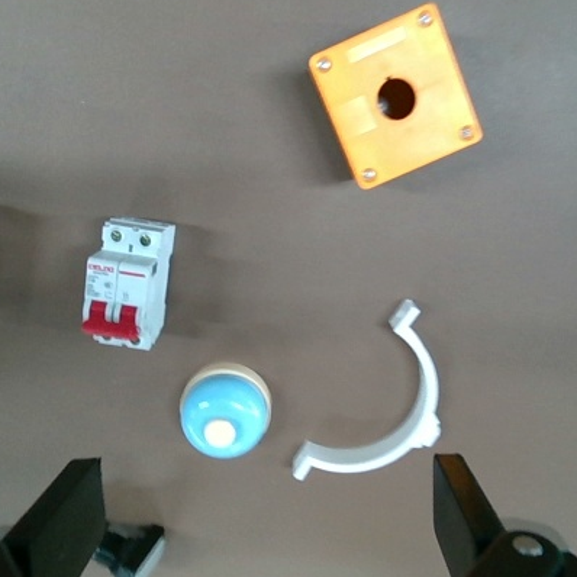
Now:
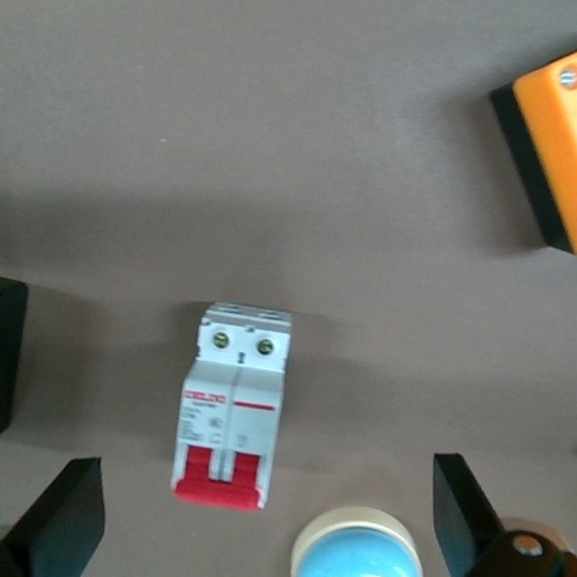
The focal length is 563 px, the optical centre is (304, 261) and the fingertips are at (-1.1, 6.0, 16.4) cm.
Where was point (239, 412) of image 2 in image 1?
[123, 278]
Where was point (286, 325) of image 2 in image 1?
[162, 228]
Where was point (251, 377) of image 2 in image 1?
[135, 259]
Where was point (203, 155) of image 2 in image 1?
[111, 113]
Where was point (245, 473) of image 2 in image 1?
[128, 317]
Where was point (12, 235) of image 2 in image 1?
out of view
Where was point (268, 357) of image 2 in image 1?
[148, 247]
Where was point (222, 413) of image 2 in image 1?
[112, 279]
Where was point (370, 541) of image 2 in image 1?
[233, 382]
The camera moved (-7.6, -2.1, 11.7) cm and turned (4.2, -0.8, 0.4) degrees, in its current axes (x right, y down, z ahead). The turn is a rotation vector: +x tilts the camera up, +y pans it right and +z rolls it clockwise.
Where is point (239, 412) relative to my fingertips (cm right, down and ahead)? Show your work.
Match in image 1: (123, 278)
Lens distortion: small
Without the rotation = (123, 278) rotated by (-4.2, 0.8, -0.4) degrees = (131, 321)
Shift in x = 131 − 239 = -108 px
Pixels from centre = 131 − 304 = -173 px
Depth = (focal length × move right − pixels from centre × move ahead) / shift = (563 × (-7.6) − (-173) × 11.7) / (-108) = (-4278.8 − (-2024.1)) / (-108) = -2254.7 / (-108) = 20.9 cm
Right of the camera = (x − centre x) × depth / focal length = (239 − 304) × 20.9 / 563 = -2.4 cm
Down from the camera = (y − centre y) × depth / focal length = (412 − 261) × 20.9 / 563 = 5.6 cm
From the fingertips = (right, down, depth) − fingertips = (-2.4, 5.6, 20.9) − (-1.1, 6.0, 16.4) = (-1.3, -0.4, 4.5) cm
Between the fingers? no
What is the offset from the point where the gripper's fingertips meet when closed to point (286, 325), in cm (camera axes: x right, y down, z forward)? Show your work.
Match in image 1: (162, 228)
Lens distortion: small
Without the rotation = (162, 228) rotated by (-4.2, 0.8, -0.4) degrees = (170, 270)
Shift in x = 170 − 286 = -116 px
Pixels from centre = 170 − 304 = -134 px
Depth = (focal length × move right − pixels from centre × move ahead) / shift = (563 × (-7.6) − (-134) × 11.7) / (-116) = (-4278.8 − (-1567.8)) / (-116) = -2711 / (-116) = 23.4 cm
Right of the camera = (x − centre x) × depth / focal length = (286 − 304) × 23.4 / 563 = -0.7 cm
Down from the camera = (y − centre y) × depth / focal length = (325 − 261) × 23.4 / 563 = 2.7 cm
From the fingertips = (right, down, depth) − fingertips = (-0.7, 2.7, 23.4) − (-1.1, 6.0, 16.4) = (0.4, -3.3, 7.0) cm
Between the fingers? no
